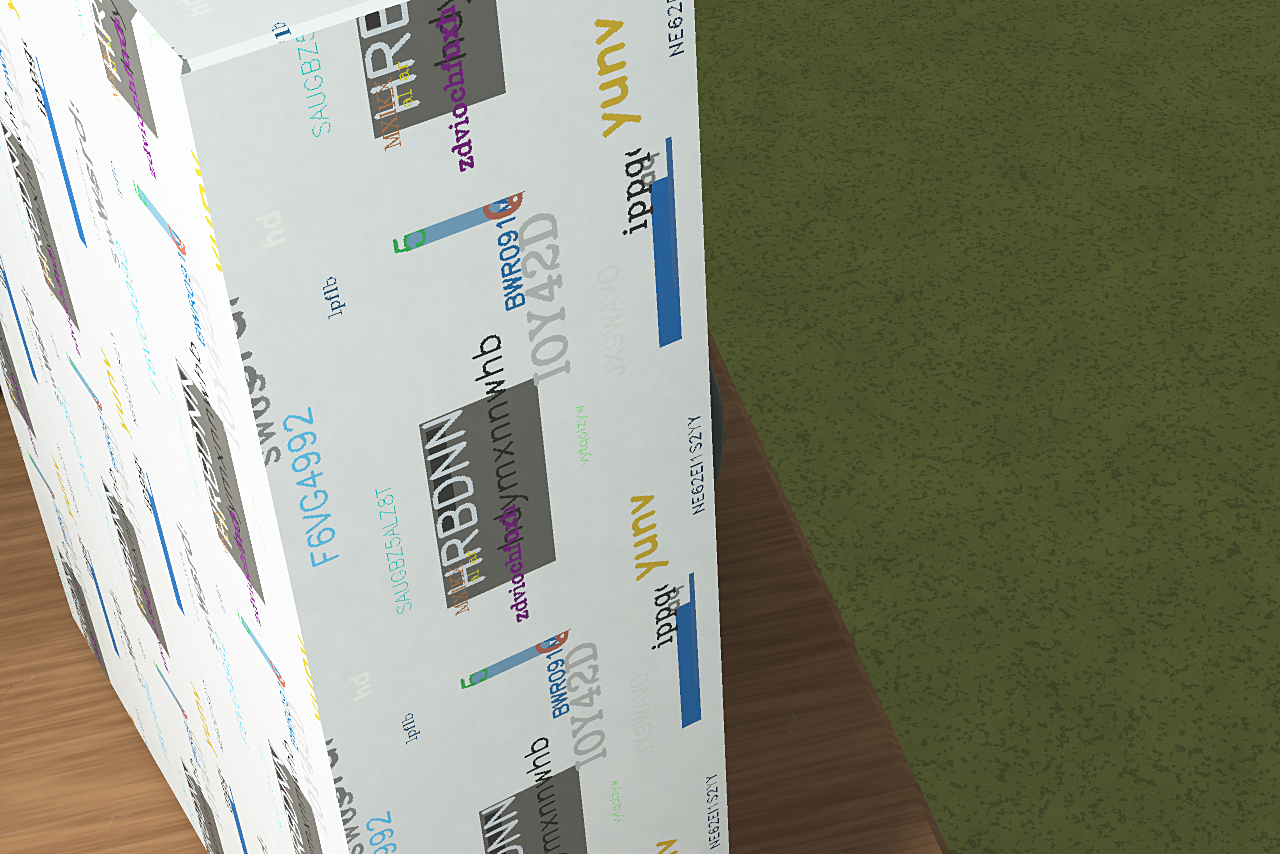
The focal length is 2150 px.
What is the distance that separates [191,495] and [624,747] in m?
0.06

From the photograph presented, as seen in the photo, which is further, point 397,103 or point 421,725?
point 421,725

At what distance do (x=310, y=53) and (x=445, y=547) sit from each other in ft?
0.21

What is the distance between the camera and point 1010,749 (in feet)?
5.21

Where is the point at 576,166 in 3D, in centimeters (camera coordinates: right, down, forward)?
(-0.7, -2.7, 22.1)

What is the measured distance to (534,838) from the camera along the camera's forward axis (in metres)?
0.28

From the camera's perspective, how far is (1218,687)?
1624 mm

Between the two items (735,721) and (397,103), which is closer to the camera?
(397,103)

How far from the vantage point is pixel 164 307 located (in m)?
0.24

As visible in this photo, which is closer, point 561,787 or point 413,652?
point 413,652

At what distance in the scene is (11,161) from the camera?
0.946 feet

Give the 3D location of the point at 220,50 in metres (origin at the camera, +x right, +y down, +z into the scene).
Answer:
(-0.038, -0.034, 0.193)

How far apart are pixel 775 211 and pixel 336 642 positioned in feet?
6.31

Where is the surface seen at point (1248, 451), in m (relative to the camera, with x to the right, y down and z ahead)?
(0.516, 0.021, 1.827)

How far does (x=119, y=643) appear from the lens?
379 millimetres

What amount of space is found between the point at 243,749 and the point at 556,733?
2.22 inches

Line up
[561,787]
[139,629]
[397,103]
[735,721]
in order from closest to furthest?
[397,103], [561,787], [139,629], [735,721]

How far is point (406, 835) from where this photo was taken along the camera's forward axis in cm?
26.5

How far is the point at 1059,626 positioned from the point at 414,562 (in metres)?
1.49

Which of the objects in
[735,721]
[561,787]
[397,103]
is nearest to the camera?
[397,103]

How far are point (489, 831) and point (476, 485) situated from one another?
0.185 ft

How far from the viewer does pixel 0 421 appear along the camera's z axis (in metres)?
0.48

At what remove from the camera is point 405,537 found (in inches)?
9.34
